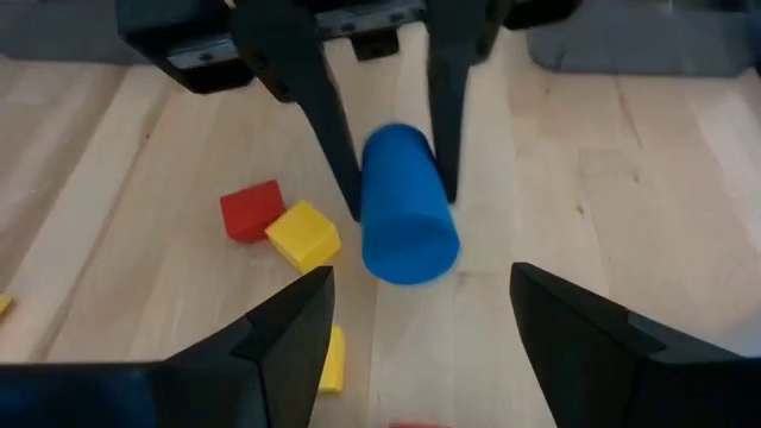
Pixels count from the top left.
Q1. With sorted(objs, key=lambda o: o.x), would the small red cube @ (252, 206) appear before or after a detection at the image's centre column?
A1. before

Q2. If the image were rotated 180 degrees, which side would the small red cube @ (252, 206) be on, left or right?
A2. right

